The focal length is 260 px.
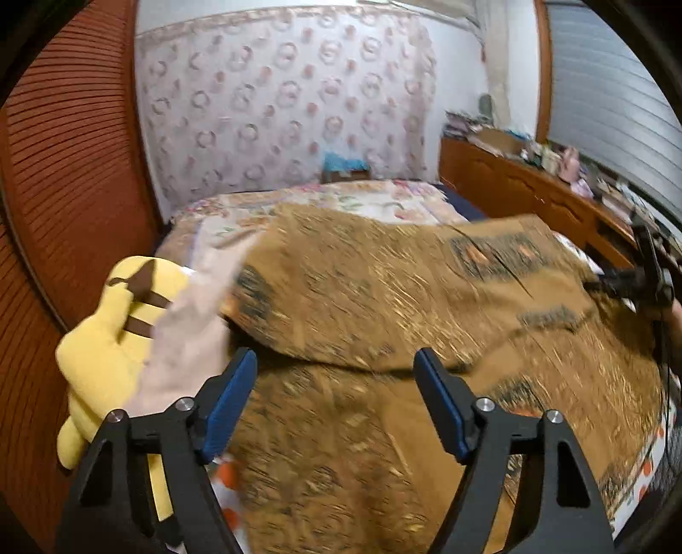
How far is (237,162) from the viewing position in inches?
66.05

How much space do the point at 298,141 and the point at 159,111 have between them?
1.106 m

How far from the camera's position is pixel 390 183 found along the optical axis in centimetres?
132.6

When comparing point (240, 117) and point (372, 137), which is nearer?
point (240, 117)

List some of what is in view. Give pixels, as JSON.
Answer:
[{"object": "yellow plush toy", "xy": [107, 341]}]

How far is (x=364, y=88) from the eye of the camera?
151.9 cm

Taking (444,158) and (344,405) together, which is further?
(444,158)

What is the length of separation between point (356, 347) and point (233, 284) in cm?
10.1

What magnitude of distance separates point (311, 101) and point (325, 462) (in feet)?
6.557

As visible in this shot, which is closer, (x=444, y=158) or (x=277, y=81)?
(x=277, y=81)

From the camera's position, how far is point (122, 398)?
23.5 centimetres

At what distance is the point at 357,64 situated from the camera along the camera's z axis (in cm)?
138.9

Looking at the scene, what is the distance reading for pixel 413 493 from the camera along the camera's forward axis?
0.120 meters

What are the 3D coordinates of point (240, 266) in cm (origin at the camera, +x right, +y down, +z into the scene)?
(-6.8, -1.5, 18.3)

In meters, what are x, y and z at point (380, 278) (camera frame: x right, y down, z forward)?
(0.046, -0.009, 0.257)

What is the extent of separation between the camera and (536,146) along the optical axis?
123.0 centimetres

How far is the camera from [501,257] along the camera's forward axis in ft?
0.962

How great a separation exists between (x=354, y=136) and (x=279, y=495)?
2.069 m
